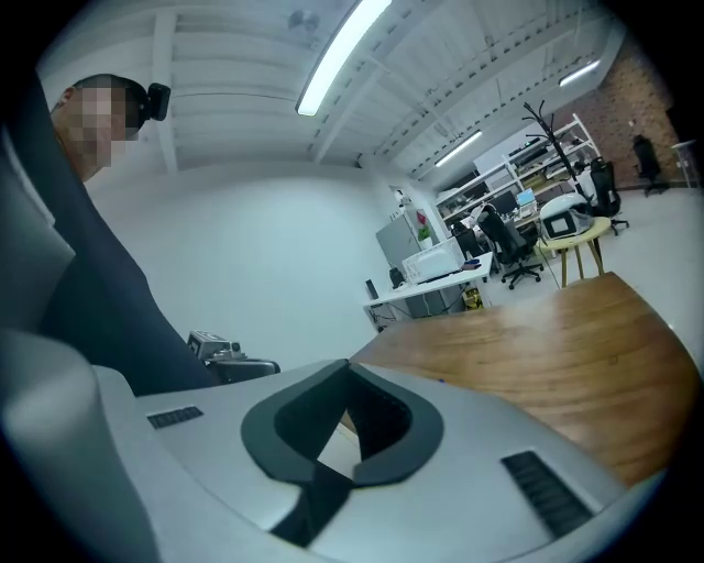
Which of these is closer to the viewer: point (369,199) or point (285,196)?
point (285,196)
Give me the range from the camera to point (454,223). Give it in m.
2.73
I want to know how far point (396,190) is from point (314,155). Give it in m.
1.37
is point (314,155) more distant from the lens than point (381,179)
No
